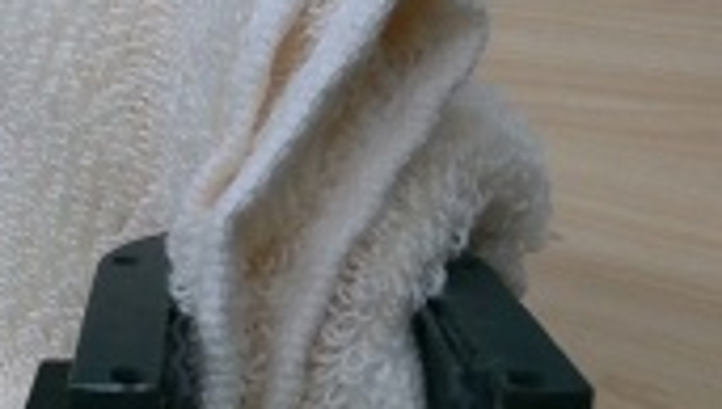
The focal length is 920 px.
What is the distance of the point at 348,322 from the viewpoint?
86mm

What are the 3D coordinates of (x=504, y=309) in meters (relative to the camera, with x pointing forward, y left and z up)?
(0.087, -0.013, -0.010)

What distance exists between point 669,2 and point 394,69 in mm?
382

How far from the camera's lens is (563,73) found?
16.33 inches

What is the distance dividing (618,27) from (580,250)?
0.457 ft

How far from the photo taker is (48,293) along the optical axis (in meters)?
0.111

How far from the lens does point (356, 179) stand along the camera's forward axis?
88mm

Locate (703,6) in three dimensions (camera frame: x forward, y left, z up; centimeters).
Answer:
(43.5, -14.6, 8.6)

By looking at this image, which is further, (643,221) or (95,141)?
(643,221)

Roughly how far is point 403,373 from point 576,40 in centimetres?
36.8

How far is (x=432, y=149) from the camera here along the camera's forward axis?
0.093 metres

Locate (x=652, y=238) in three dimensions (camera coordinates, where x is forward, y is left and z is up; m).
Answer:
(0.337, -0.098, -0.012)

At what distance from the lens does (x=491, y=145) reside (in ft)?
0.317

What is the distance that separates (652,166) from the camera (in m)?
0.363

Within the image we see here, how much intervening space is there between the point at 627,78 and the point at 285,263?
0.345 m

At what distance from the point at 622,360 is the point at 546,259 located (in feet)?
0.161

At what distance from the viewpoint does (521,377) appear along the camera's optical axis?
7.6 cm

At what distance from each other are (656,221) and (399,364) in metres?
0.274

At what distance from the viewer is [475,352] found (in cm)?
8.0
